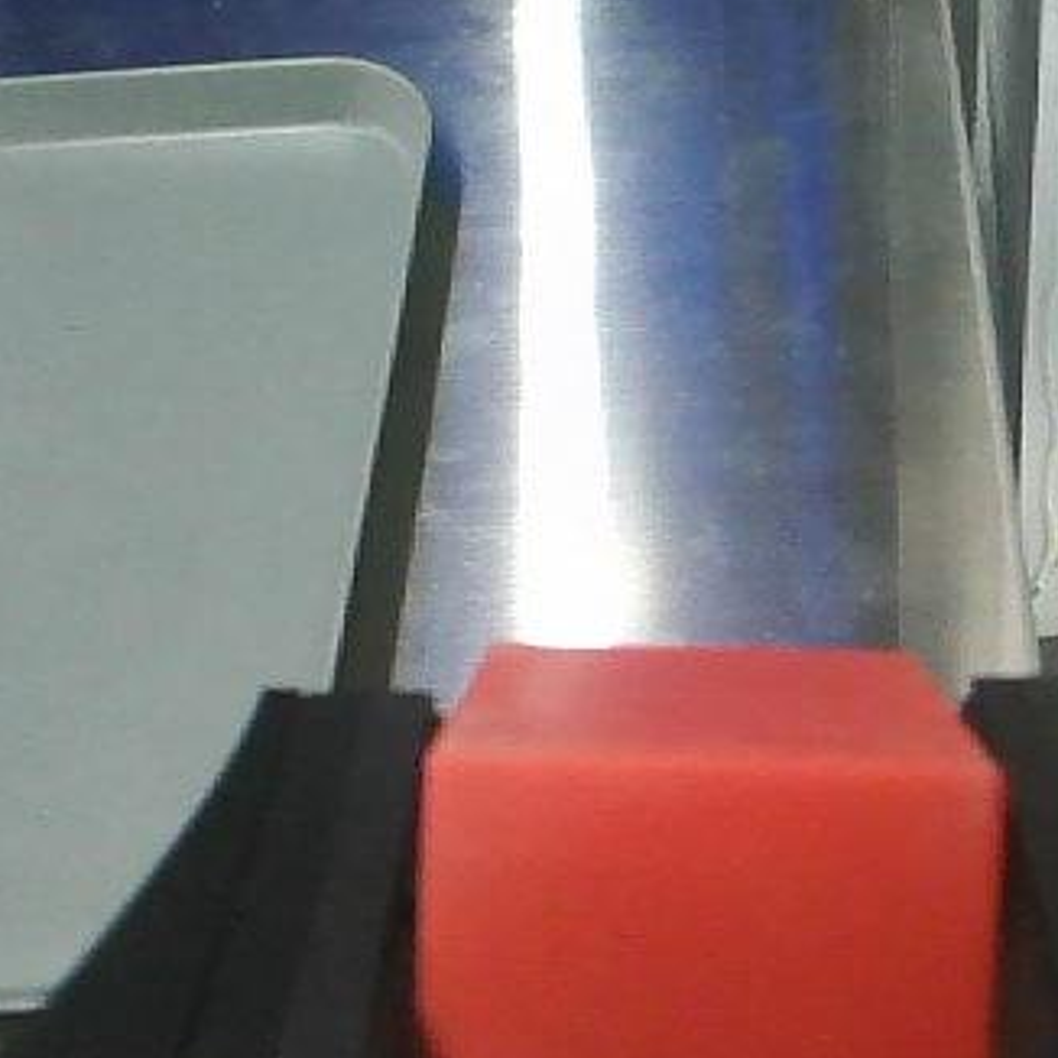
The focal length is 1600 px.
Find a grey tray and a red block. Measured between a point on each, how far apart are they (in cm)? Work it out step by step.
Grey tray: pixel (24, 355), depth ≈ 38.2 cm
Red block: pixel (709, 913), depth ≈ 9.1 cm
Difference across the image ≈ 16.3 cm
Depth difference = 38.2 − 9.1 = 29.1 cm
Distance = √(difference across the image² + depth difference²) = √(16.3² + 29.1²) = 33.4 cm
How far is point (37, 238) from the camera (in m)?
0.409
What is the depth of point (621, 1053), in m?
0.091
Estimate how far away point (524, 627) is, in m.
0.326
